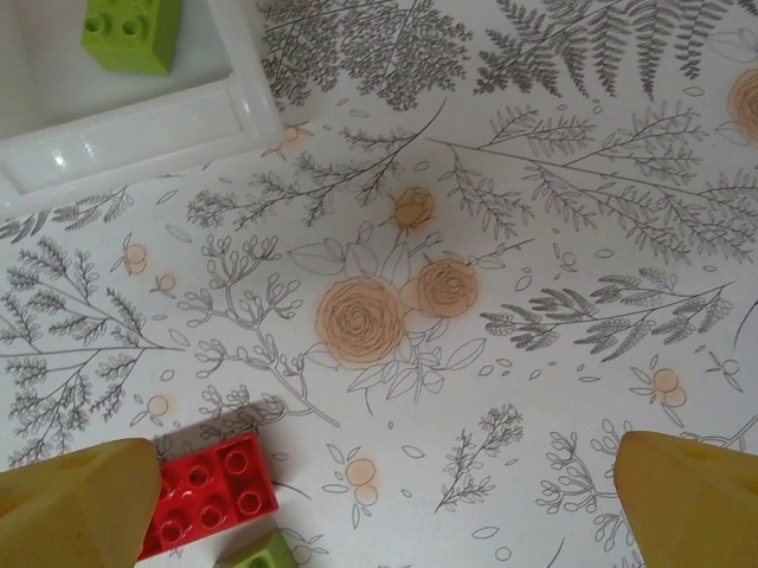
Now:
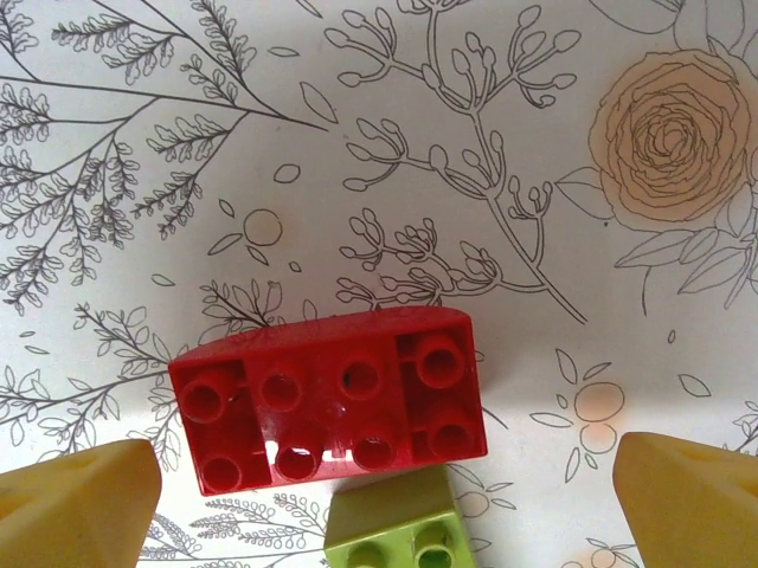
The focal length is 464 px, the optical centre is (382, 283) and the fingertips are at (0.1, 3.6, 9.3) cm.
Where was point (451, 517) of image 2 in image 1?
[265, 553]
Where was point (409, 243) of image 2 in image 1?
[235, 399]
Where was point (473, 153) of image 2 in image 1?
[259, 347]
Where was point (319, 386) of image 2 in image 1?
[178, 486]
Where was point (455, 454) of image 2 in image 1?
[257, 512]
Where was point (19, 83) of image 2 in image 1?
[32, 356]
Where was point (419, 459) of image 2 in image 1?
[240, 520]
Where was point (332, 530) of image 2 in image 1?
out of view
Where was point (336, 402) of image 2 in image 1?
[188, 493]
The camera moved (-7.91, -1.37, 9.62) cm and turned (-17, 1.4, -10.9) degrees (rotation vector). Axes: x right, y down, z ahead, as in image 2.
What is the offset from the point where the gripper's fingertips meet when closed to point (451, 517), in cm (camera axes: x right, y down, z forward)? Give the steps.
Match in image 1: (265, 553)
Lens distortion: small
Without the rotation = (265, 553) rotated by (17, -1.4, 10.9) degrees = (234, 370)
Shift in x = 234 - 451 = -217 px
Pixels from centre = 234 - 382 = -148 px
Depth = (focal length * move right - pixels from centre * move ahead) / shift = (464 * (-7.91) - (-148) * 9.62) / (-217) = (-3670.24 - (-1423.76)) / (-217) = -2246.48 / (-217) = 10.4 cm
Right of the camera = (x - centre x) * depth / focal length = (451 - 382) * 10.4 / 464 = 1.5 cm
Down from the camera = (y - centre y) * depth / focal length = (517 - 283) * 10.4 / 464 = 5.2 cm
Offset = (right, down, depth) - fingertips = (1.5, 5.2, 10.4) - (0.1, 3.6, 9.3) = (1.4, 1.6, 1.1) cm
Is that point where the fingertips would close? no
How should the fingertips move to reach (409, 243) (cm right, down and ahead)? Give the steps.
Match in image 1: (235, 399)
Lens distortion: small
Without the rotation = (235, 399) rotated by (17, -1.4, 10.9) degrees = (219, 230)
Shift in x = 219 - 409 = -190 px
Pixels from centre = 219 - 382 = -163 px
Depth = (focal length * move right - pixels from centre * move ahead) / shift = (464 * (-7.91) - (-163) * 9.62) / (-190) = (-3670.24 - (-1568.06)) / (-190) = -2102.18 / (-190) = 11.1 cm
Right of the camera = (x - centre x) * depth / focal length = (409 - 382) * 11.1 / 464 = 0.6 cm
Down from the camera = (y - centre y) * depth / focal length = (243 - 283) * 11.1 / 464 = -1.0 cm
Offset = (right, down, depth) - fingertips = (0.6, -1.0, 11.1) - (0.1, 3.6, 9.3) = (0.5, -4.6, 1.8) cm
Is that point where the fingertips would close? no
